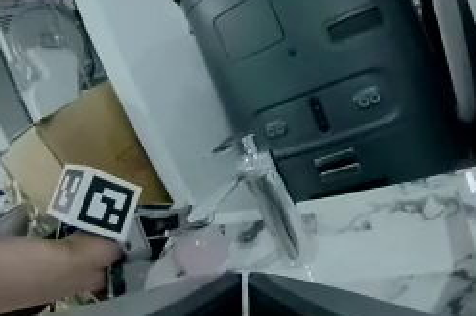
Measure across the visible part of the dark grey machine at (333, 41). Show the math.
Actual size ≈ 50.7 cm
Edges: (221, 95), (412, 4)
Apparent size = √((412 − 221)² + (95 − 4)²) = 212 px
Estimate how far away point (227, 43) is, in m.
0.694
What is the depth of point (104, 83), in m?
0.837
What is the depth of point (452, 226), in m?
0.266
